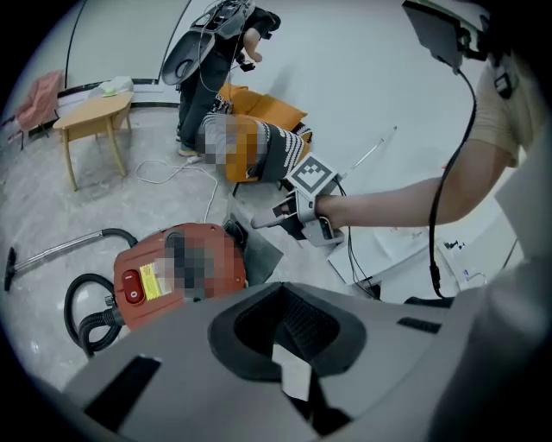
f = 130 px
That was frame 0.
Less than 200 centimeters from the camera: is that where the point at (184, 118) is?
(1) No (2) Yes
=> (2) Yes
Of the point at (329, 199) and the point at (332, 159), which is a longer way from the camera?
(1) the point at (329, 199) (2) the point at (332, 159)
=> (2) the point at (332, 159)
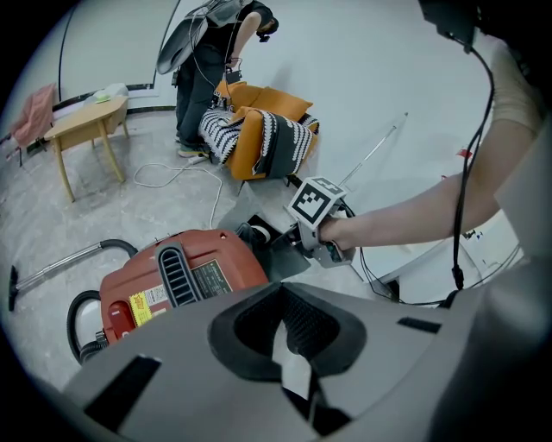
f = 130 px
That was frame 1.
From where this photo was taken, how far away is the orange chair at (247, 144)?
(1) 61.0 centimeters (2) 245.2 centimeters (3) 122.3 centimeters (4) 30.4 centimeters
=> (1) 61.0 centimeters
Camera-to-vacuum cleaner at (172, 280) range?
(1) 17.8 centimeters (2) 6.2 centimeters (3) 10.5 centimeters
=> (3) 10.5 centimeters
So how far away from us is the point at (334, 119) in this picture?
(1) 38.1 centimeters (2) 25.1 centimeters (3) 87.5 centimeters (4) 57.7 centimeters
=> (3) 87.5 centimeters
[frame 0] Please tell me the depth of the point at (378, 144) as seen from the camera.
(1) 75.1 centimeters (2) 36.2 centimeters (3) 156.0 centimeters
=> (1) 75.1 centimeters
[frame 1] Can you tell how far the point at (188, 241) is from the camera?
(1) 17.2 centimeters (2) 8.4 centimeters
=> (1) 17.2 centimeters
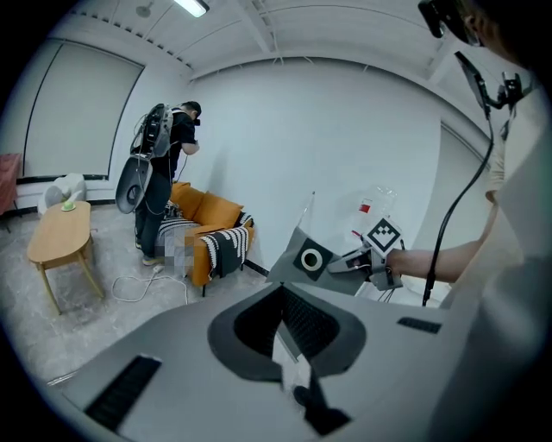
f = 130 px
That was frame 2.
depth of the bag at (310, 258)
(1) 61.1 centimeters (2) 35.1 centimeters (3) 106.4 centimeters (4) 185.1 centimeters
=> (2) 35.1 centimeters
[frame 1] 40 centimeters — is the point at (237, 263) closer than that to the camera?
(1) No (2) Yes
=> (2) Yes
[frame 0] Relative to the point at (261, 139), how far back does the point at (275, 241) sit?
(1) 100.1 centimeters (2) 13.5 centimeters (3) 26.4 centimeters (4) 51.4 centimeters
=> (3) 26.4 centimeters
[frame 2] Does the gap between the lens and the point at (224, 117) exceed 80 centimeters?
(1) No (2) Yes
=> (2) Yes
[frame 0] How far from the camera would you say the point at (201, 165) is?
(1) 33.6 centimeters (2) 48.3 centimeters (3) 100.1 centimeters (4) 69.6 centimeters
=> (3) 100.1 centimeters
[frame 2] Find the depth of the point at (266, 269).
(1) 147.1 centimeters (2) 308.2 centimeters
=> (1) 147.1 centimeters
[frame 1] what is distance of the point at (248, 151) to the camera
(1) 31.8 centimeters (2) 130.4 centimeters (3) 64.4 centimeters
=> (3) 64.4 centimeters
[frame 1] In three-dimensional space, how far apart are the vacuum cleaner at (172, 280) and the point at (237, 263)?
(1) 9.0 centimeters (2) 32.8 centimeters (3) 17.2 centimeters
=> (1) 9.0 centimeters
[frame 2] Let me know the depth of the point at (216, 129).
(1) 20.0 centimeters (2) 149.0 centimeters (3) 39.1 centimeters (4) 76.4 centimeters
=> (2) 149.0 centimeters
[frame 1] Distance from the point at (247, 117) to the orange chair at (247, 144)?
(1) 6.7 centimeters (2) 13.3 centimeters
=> (2) 13.3 centimeters
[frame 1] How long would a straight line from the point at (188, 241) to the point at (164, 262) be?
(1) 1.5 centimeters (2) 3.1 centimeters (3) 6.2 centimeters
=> (3) 6.2 centimeters
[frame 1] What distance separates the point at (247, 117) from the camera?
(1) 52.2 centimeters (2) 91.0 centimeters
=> (1) 52.2 centimeters
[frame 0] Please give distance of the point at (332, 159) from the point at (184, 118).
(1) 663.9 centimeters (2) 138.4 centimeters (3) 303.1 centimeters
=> (2) 138.4 centimeters
